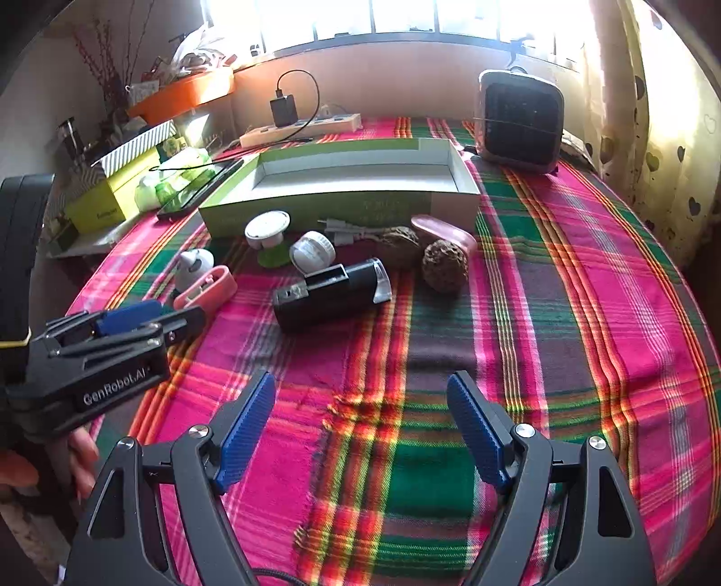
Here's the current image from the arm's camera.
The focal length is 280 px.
Operator: I'm trying to figure out if the spot at [121, 353] or the dark heater near [521, 122] is closer to the camera. Which?
Robot: spot at [121, 353]
Operator: I'm trying to figure out if the spot at [225, 425] or the spot at [375, 157] is closer to the camera. Which?
Robot: spot at [225, 425]
Operator: I'm trying to figure out if the spot at [372, 489] or the spot at [401, 132] is closer to the camera. Which?
Robot: spot at [372, 489]
Operator: I'm trying to figure out if the spot at [508, 363] or the spot at [225, 428] is closer to the camera. Which?
Robot: spot at [225, 428]
